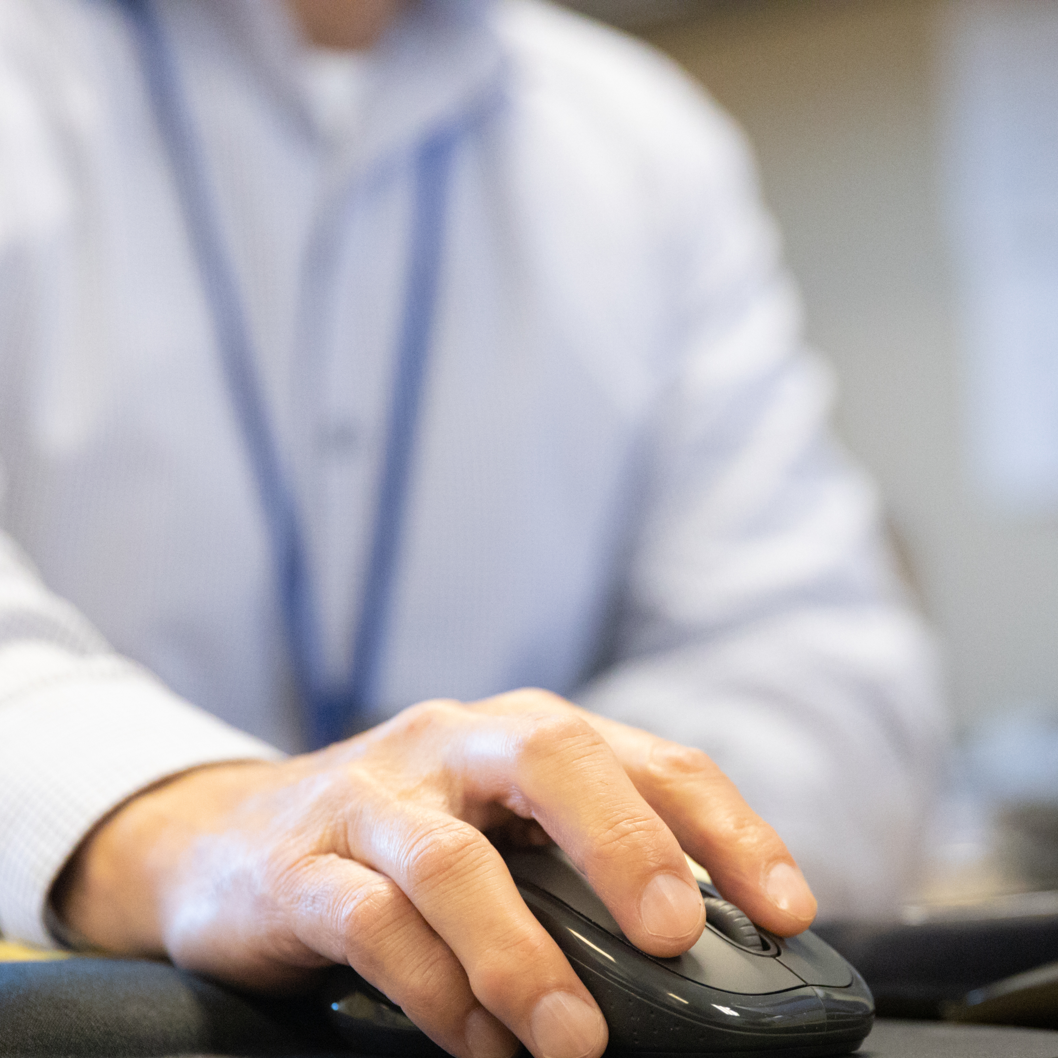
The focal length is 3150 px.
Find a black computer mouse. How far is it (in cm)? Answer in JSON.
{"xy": [657, 994], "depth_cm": 56.6}
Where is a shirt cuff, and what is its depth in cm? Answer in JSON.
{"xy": [49, 793], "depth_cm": 65.6}
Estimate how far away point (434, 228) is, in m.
0.98
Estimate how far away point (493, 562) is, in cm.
98.2
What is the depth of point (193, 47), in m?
0.95
